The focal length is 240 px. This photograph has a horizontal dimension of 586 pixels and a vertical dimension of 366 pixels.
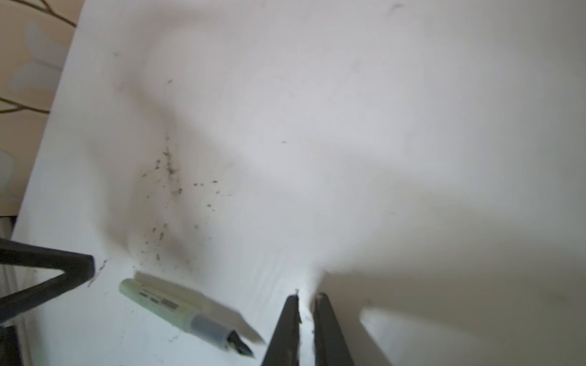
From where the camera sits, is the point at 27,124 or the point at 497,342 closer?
the point at 497,342

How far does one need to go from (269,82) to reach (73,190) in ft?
0.871

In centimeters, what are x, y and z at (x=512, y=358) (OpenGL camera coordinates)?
(6.4, -4.7, -6.8)

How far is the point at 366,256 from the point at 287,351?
0.040m

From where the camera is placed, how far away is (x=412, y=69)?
88 millimetres

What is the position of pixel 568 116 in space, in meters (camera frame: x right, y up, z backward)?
(0.080, 0.018, -0.065)

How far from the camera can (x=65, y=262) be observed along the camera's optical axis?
6.45 inches

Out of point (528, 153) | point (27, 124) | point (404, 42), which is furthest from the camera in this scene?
point (27, 124)

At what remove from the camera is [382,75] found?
94 millimetres

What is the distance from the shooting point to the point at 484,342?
2.83 inches

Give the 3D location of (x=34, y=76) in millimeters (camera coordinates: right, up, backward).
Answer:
(-424, 163, -408)

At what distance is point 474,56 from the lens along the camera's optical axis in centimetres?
7.8

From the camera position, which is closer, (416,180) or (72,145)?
(416,180)

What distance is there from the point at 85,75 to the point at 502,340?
422 mm

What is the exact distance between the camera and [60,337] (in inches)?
9.38

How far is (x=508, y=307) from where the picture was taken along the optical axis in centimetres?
6.9

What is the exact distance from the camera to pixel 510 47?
73 mm

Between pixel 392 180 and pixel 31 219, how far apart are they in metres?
0.461

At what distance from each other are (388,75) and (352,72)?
0.016 metres

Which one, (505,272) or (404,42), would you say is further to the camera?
(404,42)

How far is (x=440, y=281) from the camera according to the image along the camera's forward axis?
0.079 m

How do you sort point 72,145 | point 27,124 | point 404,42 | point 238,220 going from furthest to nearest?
point 27,124
point 72,145
point 238,220
point 404,42

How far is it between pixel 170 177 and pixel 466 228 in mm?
169
